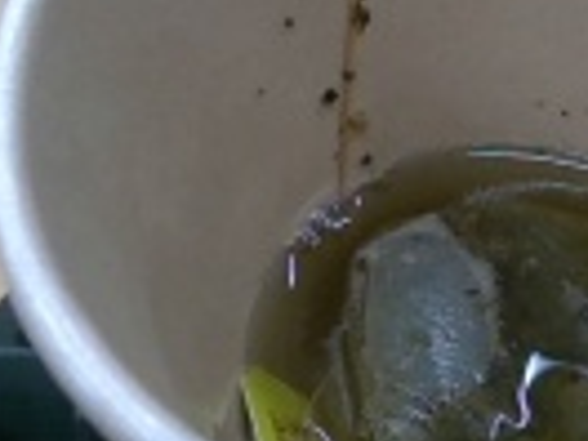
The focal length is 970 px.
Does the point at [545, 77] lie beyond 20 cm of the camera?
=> No.
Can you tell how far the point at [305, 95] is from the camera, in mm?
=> 106
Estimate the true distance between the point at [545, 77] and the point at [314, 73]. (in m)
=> 0.028
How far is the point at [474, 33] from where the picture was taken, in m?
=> 0.107
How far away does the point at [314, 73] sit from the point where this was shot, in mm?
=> 104
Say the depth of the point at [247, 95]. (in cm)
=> 9.9
